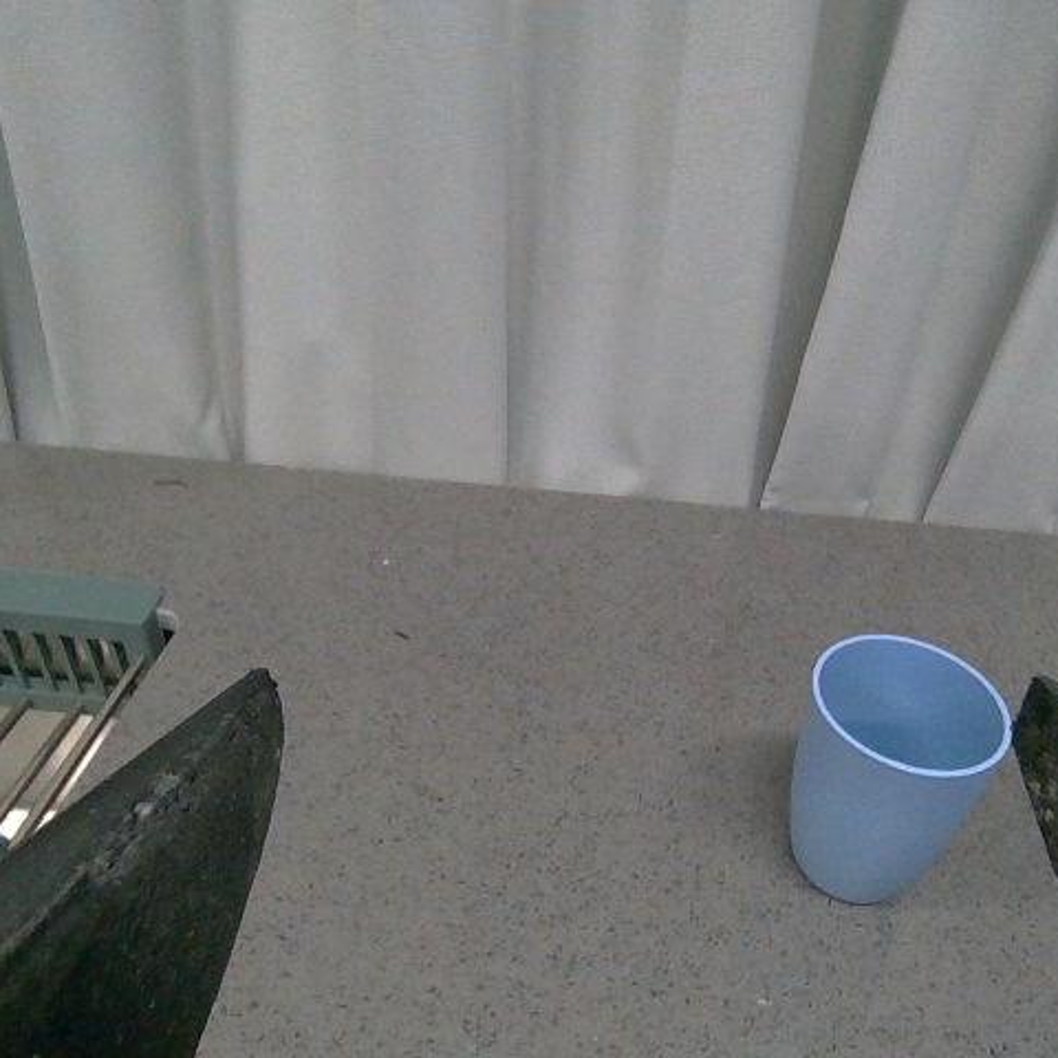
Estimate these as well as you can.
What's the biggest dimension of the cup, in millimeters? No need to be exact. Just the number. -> 119
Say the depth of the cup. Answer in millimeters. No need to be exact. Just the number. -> 403
